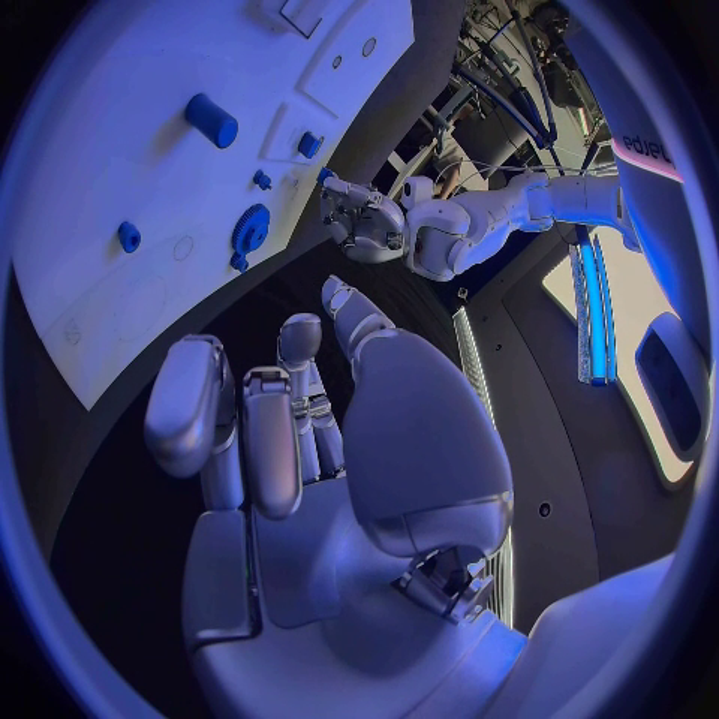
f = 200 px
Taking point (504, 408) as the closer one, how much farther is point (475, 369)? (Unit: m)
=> 0.48
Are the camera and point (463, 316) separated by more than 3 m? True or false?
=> False.
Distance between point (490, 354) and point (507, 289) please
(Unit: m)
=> 0.77
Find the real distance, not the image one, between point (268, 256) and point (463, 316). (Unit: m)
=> 2.65
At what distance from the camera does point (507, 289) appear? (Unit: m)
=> 1.96
